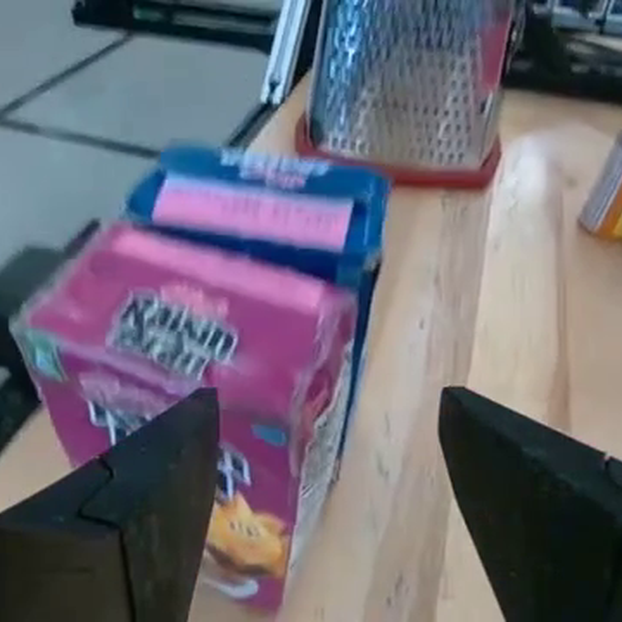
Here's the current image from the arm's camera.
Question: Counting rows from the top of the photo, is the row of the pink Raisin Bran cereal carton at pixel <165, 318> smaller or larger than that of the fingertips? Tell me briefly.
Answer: The row number is smaller for the pink Raisin Bran cereal carton at pixel <165, 318>.

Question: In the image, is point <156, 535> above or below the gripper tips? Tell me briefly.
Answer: In the image, point <156, 535> is below the gripper tips.

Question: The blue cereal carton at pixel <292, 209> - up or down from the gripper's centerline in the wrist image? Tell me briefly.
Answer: Up, in the camera frame.

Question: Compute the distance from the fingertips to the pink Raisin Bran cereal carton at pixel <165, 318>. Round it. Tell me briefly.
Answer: 0.04 m.

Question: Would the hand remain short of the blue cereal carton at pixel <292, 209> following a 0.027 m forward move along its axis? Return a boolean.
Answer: True

